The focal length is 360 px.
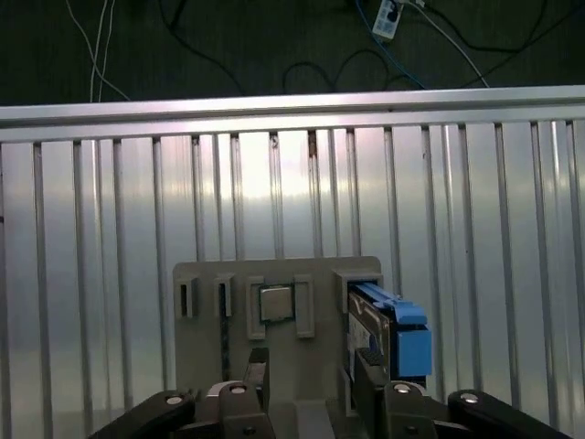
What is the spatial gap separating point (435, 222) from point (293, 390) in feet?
0.739

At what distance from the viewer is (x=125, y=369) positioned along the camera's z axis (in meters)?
0.366

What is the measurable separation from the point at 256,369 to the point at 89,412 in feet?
1.082

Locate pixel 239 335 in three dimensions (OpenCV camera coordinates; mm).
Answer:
(-51, 110, 359)

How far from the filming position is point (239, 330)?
35.9 centimetres

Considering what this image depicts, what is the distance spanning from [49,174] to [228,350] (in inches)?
10.03

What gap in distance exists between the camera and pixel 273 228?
14.69 inches

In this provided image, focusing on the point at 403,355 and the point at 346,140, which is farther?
the point at 346,140

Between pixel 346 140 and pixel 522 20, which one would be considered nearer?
pixel 346 140

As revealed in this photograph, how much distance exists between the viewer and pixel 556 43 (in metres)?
1.295

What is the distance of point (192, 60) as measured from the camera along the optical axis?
1.210 m

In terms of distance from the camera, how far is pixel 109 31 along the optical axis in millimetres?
1209

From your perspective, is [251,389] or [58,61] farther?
[58,61]

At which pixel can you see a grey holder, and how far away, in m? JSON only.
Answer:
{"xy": [206, 275], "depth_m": 0.359}

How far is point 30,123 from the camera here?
369 mm

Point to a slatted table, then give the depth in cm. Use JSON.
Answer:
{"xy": [92, 230], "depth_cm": 36.5}

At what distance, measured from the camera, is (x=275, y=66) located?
122.1 cm

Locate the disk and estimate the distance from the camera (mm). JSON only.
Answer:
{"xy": [395, 320], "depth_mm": 218}

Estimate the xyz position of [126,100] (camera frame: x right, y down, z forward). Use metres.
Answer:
(-0.547, -0.413, 1.204)

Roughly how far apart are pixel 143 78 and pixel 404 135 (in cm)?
110.1
